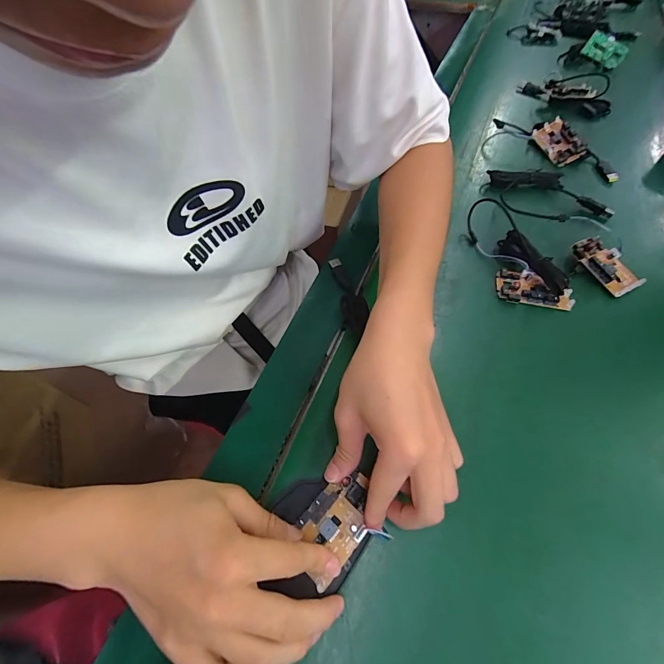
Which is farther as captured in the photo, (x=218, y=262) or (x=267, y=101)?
(x=218, y=262)

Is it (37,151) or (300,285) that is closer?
(37,151)

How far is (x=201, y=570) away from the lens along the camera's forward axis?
0.19m

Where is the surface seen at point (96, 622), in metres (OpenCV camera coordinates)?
(-0.363, 0.448, 0.509)

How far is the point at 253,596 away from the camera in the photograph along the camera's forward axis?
201 millimetres

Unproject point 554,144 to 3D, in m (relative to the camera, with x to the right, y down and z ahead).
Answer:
(0.363, -0.306, 0.539)

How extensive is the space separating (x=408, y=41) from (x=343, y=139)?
86mm

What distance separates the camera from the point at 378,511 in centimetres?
23.7

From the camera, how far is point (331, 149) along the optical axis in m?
0.33

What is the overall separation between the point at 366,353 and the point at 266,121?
0.18 meters

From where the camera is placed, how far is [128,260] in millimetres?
225

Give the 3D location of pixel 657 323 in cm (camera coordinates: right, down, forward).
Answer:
(37.8, -0.9, 38.5)

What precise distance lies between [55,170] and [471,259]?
1.338 ft

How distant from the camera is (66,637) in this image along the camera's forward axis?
0.48 m

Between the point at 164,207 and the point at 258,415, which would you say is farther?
the point at 258,415

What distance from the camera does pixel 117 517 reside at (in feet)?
0.68

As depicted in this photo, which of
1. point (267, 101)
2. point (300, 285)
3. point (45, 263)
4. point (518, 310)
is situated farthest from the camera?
point (300, 285)

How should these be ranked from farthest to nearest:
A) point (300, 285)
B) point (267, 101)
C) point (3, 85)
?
point (300, 285) → point (267, 101) → point (3, 85)

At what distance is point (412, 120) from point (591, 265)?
10.87 inches

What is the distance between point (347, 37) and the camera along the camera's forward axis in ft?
0.78

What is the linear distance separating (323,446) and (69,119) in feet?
0.91

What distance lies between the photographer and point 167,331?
339 millimetres

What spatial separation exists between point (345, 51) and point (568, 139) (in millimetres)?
471
